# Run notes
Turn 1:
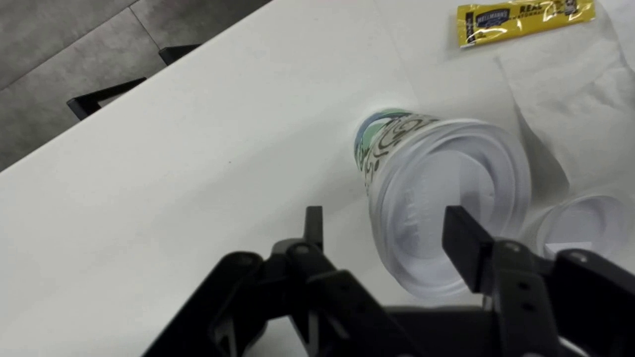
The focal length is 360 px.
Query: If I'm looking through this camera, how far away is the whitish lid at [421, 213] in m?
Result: 0.206 m
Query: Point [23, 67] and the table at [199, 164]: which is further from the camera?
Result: point [23, 67]
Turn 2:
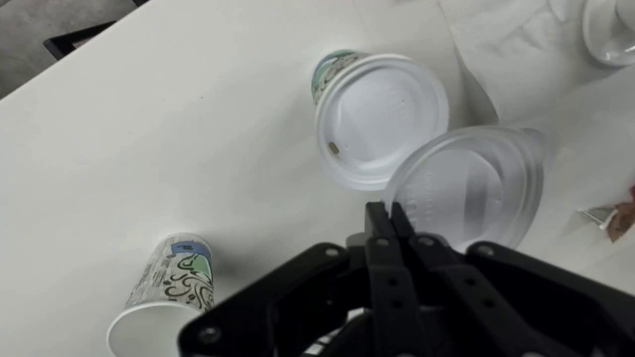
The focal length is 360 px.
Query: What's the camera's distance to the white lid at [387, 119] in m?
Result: 0.255 m
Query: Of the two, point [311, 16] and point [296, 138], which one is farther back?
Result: point [296, 138]
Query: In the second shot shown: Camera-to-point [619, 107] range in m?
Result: 0.416 m
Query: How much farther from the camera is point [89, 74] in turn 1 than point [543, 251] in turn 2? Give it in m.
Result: 0.564 m
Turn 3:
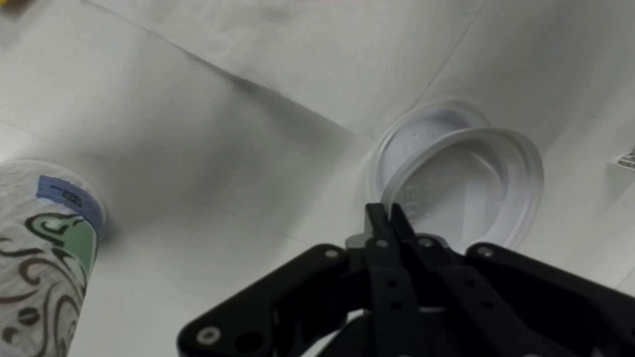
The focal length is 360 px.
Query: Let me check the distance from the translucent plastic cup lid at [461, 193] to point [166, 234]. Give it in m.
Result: 0.173 m
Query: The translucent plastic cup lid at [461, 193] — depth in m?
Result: 0.207 m
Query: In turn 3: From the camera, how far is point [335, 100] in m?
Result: 0.203 m
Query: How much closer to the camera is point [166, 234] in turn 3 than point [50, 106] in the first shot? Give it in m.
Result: 0.885 m
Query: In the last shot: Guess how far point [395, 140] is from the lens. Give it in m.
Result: 0.222 m
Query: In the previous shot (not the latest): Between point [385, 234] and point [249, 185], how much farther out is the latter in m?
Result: 0.247 m
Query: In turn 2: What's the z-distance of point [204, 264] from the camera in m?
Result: 0.350 m
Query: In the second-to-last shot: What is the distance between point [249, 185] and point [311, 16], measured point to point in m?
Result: 0.174 m
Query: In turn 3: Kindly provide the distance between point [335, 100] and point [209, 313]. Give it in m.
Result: 0.141 m
